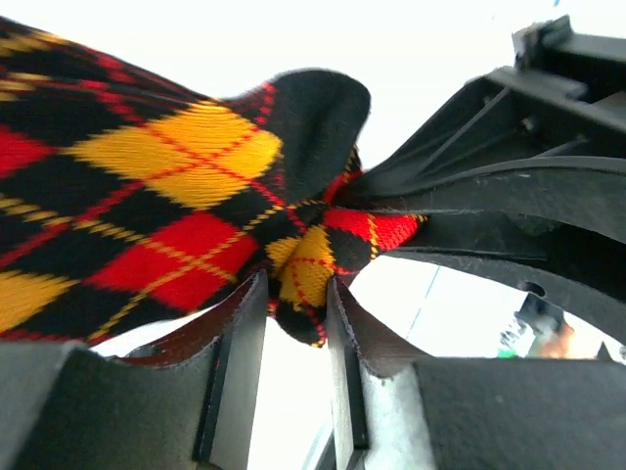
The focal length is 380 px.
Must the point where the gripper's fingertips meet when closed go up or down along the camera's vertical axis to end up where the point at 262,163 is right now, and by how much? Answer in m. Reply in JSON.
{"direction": "up", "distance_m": 0.043}

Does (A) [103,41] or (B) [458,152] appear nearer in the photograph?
(A) [103,41]

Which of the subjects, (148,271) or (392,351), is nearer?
(392,351)

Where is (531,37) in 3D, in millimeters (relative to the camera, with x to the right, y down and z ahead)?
(78, -71, 134)

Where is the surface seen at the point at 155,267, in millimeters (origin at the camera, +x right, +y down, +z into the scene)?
(-49, 9, 120)

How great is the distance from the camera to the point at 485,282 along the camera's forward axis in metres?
0.442

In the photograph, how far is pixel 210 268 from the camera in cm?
13.4

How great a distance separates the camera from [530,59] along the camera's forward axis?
5.38 inches

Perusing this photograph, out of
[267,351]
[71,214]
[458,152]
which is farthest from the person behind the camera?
[267,351]

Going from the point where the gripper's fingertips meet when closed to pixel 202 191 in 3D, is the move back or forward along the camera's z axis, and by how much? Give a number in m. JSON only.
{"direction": "back", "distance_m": 0.030}

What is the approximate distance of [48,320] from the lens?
103 mm

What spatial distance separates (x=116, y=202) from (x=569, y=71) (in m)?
0.148

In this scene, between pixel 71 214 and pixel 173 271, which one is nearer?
pixel 71 214

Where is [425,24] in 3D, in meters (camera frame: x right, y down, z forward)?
(0.055, -0.102, 0.182)

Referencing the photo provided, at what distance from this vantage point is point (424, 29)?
18.3 cm

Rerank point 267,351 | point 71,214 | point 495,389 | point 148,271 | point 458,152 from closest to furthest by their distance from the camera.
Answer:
point 495,389 → point 71,214 → point 148,271 → point 458,152 → point 267,351

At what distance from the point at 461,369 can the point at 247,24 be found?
12.0cm

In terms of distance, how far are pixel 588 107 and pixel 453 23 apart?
0.397ft

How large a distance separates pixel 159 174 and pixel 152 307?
0.045m

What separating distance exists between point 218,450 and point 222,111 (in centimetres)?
9.0

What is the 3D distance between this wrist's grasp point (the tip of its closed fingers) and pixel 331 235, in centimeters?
2.3

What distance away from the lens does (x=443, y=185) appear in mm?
128

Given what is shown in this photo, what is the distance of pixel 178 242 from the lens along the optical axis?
12.2cm

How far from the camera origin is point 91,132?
9.5 centimetres

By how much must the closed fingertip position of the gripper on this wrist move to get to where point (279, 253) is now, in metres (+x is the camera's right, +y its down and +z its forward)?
(-0.007, -0.011, 0.005)

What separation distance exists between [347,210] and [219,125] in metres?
0.063

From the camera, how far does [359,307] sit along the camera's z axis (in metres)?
0.108
